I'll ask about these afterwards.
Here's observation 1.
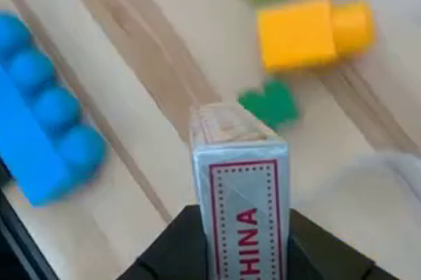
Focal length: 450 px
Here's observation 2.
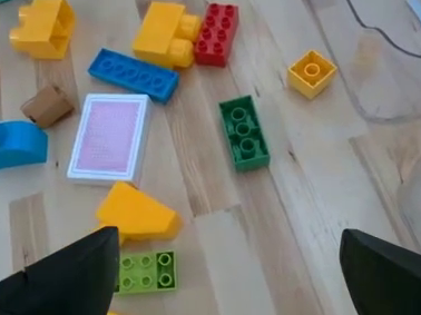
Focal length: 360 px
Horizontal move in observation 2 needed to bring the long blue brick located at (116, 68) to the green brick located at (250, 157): right.
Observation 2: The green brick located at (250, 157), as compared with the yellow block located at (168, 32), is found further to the right in the image.
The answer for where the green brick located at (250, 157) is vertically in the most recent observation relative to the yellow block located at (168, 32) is down.
